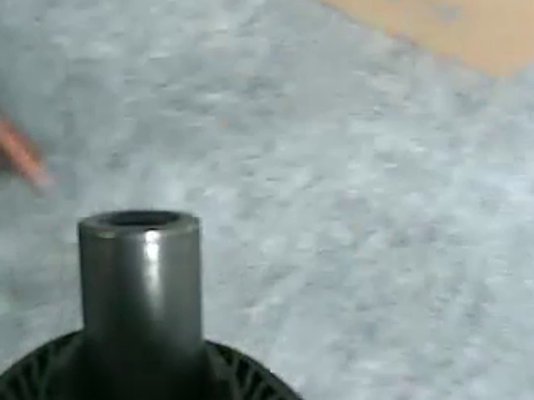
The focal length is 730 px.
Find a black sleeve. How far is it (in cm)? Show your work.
Position in the image: (138, 290)
Edges: (83, 336), (201, 336)
Apparent size = 201 - 83 = 118 px
Real size ≈ 1.8 cm
Depth = focal length * real size / apparent size = 730 * 1.8 / 118 = 11.1 cm
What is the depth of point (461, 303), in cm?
26.9
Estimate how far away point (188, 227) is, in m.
0.106
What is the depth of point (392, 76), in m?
0.284
